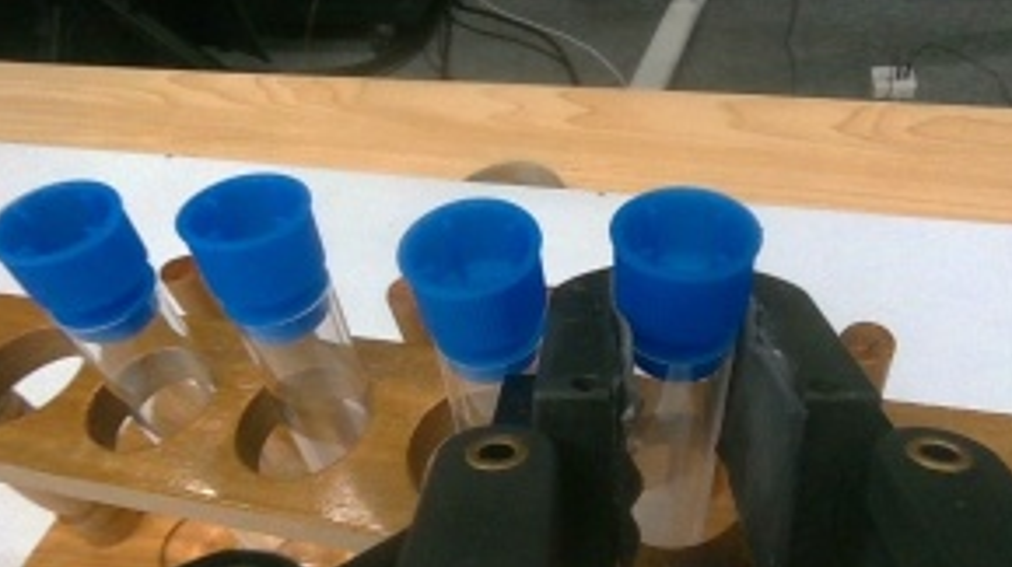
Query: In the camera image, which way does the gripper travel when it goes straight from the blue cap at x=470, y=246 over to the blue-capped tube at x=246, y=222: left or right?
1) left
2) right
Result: 1
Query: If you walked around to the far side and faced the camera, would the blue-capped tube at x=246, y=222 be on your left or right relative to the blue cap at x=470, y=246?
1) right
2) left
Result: 1
